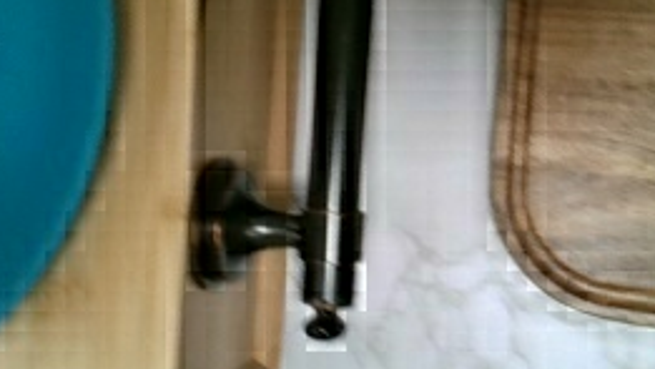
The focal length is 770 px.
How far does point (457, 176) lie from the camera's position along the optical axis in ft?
1.202

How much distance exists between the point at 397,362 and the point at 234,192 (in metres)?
0.136

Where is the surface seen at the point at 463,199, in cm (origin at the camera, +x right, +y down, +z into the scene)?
(6.5, 0.7, 36.6)

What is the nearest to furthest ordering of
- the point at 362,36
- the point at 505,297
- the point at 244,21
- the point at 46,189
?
the point at 46,189 → the point at 362,36 → the point at 244,21 → the point at 505,297

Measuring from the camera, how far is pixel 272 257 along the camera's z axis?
372 mm

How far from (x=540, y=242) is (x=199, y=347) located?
155 millimetres

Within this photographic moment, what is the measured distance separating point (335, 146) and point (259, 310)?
0.370 feet

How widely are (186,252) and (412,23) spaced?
0.170 metres

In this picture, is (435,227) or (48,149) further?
(435,227)

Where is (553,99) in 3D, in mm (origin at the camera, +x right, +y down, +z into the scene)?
(101, -38, 340)

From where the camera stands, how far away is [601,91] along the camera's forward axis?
0.335 m

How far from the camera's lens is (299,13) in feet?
1.236

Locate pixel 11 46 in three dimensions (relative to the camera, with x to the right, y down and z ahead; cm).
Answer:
(-10.5, -4.6, 26.6)

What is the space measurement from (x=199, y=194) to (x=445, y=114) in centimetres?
13.8

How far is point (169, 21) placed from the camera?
260 mm

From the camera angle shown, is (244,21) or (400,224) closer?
(244,21)

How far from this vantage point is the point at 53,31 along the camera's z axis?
257 millimetres

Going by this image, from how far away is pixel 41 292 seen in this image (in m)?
0.272

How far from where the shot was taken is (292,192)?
382 mm

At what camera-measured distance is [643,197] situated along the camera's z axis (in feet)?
1.086

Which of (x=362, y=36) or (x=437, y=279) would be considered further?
(x=437, y=279)

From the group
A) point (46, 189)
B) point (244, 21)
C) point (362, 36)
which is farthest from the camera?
point (244, 21)

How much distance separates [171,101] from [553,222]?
17.7cm
